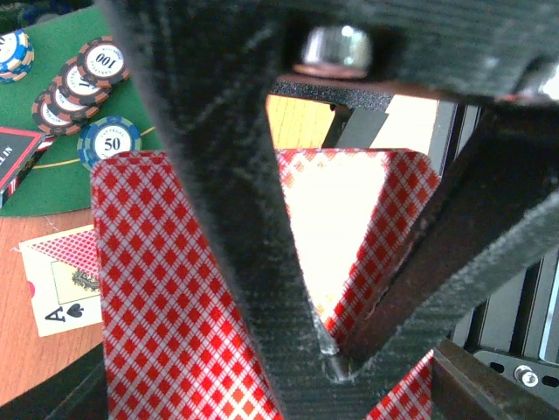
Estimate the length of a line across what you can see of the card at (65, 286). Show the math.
Actual size ≈ 6.4 cm
Edges: (55, 234), (74, 328)
Size in the image = sqrt((74 - 55)^2 + (328 - 234)^2) = 96 px
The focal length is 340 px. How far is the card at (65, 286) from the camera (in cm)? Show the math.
Depth = focal length * actual size / size in the image = 340 * 6.4 / 96 = 22.7 cm
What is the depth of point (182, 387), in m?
0.063
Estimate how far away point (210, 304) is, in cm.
6.2
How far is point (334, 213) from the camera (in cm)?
6.3
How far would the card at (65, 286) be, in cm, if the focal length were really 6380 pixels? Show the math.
Depth = focal length * actual size / size in the image = 6380 * 6.4 / 96 = 425.3 cm
